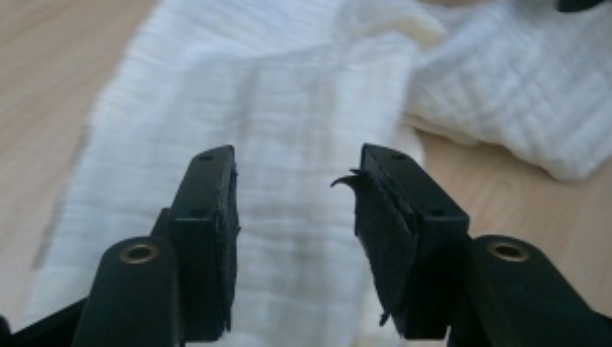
From where this photo was taken, how far away is pixel column 260, row 331? Give it in centimeters.

15.2

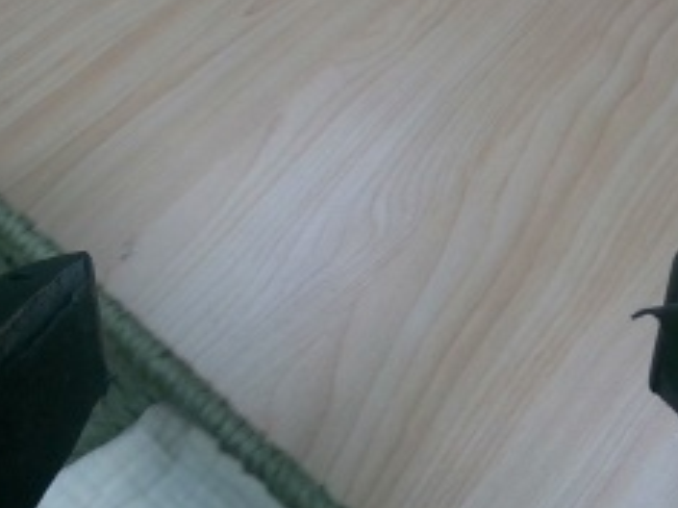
From where this photo was taken, how far away is pixel column 471, row 102? Give it in centimeters.

32.4

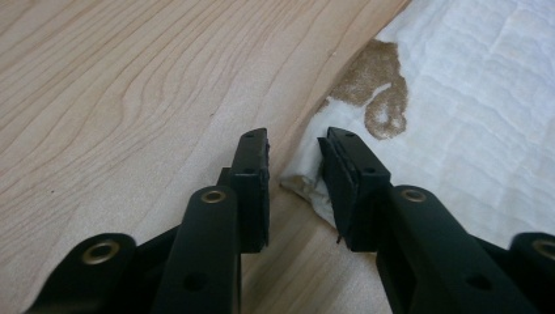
From where this photo was taken, how far away is pixel column 423, row 132? Give it in centimeters.

10.7

